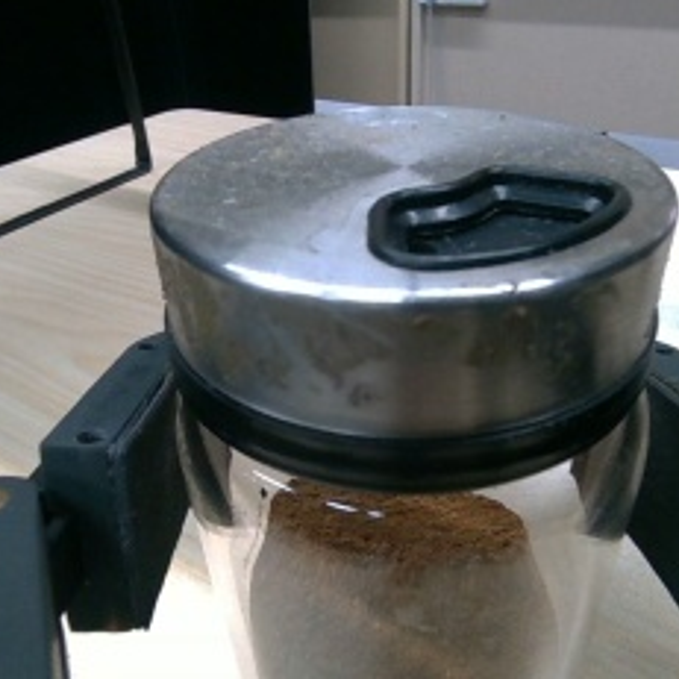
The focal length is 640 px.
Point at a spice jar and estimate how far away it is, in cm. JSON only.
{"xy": [412, 251], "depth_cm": 4.7}
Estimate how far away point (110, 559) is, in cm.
6.3
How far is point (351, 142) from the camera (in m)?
0.066
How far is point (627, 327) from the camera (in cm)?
5.0
